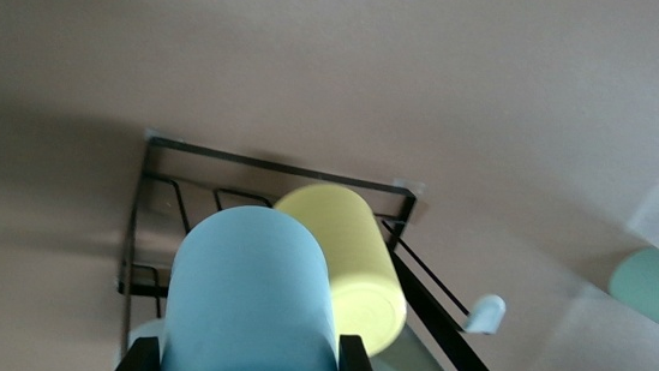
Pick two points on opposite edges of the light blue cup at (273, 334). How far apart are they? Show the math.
True size ≈ 5.3 cm
Endpoints: (166, 334), (334, 334)
Size in the image = 334 - 166 = 168 px
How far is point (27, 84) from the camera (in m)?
0.30
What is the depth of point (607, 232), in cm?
50.8
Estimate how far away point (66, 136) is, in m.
0.32
